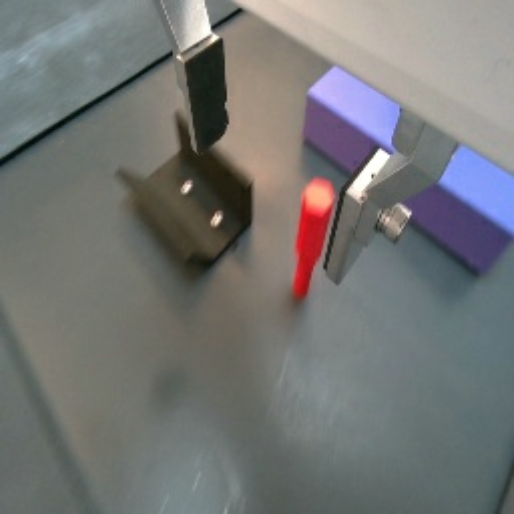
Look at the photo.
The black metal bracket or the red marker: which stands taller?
It's the red marker.
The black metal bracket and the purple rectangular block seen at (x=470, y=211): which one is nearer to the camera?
The nearer one is the purple rectangular block.
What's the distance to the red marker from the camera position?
It's about 22.5 centimeters away.
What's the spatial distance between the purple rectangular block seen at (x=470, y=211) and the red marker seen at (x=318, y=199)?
Straight line: 16.7 centimeters.
